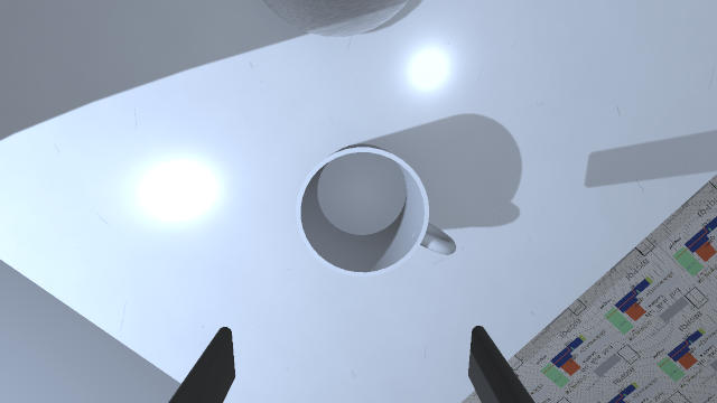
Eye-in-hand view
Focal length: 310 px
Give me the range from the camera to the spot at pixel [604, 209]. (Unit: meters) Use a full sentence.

The z-distance from the camera to the spot at pixel [604, 209] is 0.285 meters.

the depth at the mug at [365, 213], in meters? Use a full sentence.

The estimated depth of the mug at [365, 213] from the camera is 0.282 meters.

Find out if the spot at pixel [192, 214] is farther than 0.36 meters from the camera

Nope.

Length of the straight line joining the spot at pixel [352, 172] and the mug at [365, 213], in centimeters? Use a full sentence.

The mug at [365, 213] lies at a distance from the spot at pixel [352, 172] of about 3.8 centimeters.

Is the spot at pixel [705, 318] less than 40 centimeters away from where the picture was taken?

Nope.

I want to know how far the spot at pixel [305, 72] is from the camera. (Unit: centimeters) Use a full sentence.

The spot at pixel [305, 72] appears at a camera distance of 26.2 centimeters.

